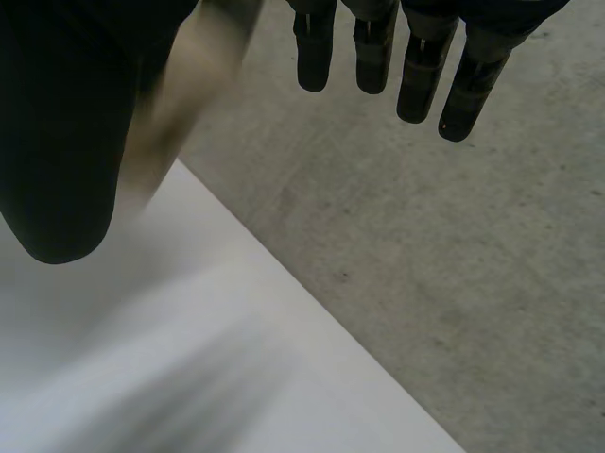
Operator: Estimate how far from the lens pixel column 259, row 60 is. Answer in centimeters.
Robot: Estimated at 73.3 centimeters.
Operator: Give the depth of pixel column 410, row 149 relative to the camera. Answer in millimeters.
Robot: Roughly 638 millimeters from the viewpoint.
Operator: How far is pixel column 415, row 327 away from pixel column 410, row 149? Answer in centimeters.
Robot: About 31.3 centimeters apart.
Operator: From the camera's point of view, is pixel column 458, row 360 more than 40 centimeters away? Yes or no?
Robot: Yes
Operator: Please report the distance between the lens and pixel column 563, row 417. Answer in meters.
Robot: Its depth is about 0.582 meters.
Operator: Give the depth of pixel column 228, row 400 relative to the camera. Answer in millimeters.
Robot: Roughly 401 millimeters.
